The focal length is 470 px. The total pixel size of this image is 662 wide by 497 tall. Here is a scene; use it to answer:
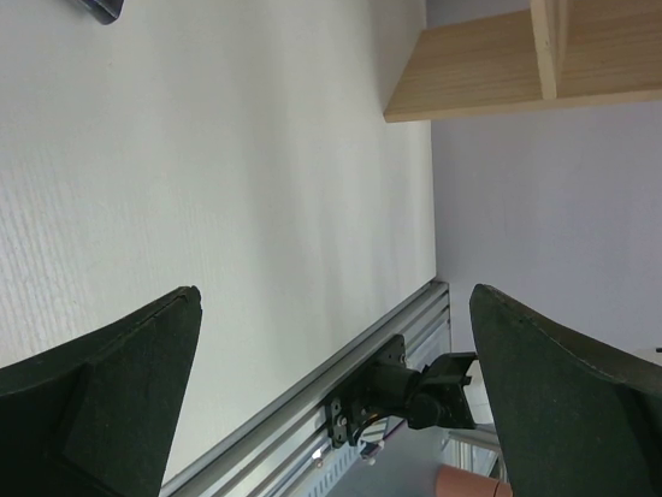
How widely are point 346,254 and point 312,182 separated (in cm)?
11.2

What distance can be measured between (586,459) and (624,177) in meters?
0.72

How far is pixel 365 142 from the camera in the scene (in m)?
0.60

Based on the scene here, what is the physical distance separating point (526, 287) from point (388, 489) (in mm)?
396

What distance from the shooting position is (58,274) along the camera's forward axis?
28.9 cm

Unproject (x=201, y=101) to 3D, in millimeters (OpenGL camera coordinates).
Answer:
(-104, 118, -373)

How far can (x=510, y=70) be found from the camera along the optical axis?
572 mm

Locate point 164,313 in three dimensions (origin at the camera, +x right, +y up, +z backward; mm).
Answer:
(-43, -17, -121)

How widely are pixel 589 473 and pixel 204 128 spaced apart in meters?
0.36

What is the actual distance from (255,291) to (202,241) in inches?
3.22

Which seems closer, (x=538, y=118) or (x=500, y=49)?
(x=500, y=49)

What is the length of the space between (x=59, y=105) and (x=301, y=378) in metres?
0.35

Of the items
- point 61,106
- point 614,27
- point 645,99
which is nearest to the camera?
point 61,106

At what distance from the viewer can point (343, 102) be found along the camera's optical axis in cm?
54.7

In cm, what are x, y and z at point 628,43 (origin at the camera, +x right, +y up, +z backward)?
(33.9, 23.3, -52.4)

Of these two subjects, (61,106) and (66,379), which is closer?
(66,379)

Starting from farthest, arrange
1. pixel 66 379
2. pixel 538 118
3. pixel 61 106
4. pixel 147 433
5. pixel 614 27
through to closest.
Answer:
pixel 538 118, pixel 614 27, pixel 61 106, pixel 147 433, pixel 66 379

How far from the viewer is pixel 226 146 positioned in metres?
0.40

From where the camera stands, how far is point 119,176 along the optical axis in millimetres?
319

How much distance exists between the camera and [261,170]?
17.22 inches

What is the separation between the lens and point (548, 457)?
3.71 inches

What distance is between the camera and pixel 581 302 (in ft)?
2.48

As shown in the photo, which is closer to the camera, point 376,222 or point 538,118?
point 376,222
